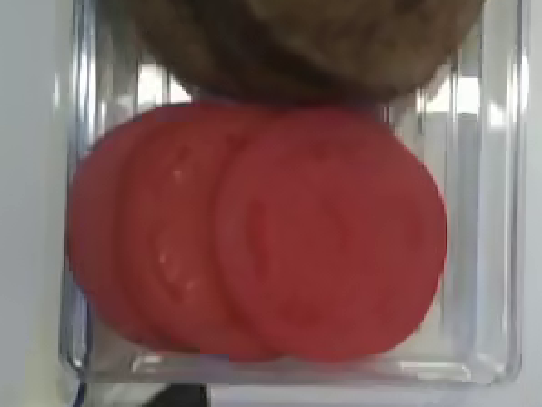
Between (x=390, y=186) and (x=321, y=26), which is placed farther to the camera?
(x=390, y=186)

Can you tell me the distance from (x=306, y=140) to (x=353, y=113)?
1.9cm

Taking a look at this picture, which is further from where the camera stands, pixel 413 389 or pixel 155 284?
pixel 413 389

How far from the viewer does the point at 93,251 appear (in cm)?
26.1

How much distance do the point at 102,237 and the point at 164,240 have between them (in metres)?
0.017

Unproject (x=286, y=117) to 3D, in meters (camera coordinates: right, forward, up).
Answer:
(0.005, 0.276, 0.026)

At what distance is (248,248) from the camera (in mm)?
267

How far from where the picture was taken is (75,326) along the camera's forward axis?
0.285 m

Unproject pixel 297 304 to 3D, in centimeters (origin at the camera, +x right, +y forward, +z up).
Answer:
(0.8, 27.1, -3.1)

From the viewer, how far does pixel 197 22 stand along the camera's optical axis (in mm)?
285

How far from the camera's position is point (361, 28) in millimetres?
270

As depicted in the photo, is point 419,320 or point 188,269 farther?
point 419,320

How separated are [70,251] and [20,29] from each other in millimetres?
98

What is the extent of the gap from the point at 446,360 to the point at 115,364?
11.3 cm

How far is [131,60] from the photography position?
0.301 m

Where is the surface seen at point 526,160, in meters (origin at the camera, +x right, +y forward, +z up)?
(0.089, 0.304, 0.015)

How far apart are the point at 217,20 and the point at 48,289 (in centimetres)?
11.0

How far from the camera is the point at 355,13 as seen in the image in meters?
0.270

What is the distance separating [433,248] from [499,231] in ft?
0.089

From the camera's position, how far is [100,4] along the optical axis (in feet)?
0.950

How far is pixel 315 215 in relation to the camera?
0.910ft
